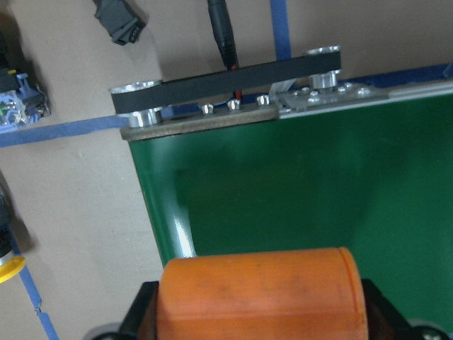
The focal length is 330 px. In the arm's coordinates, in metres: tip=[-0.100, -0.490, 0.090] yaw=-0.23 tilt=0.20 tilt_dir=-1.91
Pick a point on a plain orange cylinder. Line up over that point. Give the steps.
Plain orange cylinder: pixel (296, 294)
Where the gripper would land: (251, 256)
Error right in the image ≈ 0.015 m
Error up in the image ≈ 0.021 m (as if seen from straight overhead; perspective puts the point's pixel below the landing spot)
Image right, in the arm's axes = (cos(yaw), sin(yaw)) = (cos(-0.23), sin(-0.23)) = (0.974, -0.228)
Image up, in the arm's axes = (-sin(yaw), cos(yaw)) = (0.228, 0.974)
Move = error right × image right + error up × image up = 0.015 × (0.974, -0.228) + 0.021 × (0.228, 0.974) = (0.019, 0.017) m
Target = tip + move = (-0.100, -0.490) + (0.019, 0.017) = (-0.081, -0.473) m
Length of the move = √(0.019² + 0.017²) = 0.025 m
Lined up before moving (within 0.02 m)? 0.025 ≥ 0.02, so no
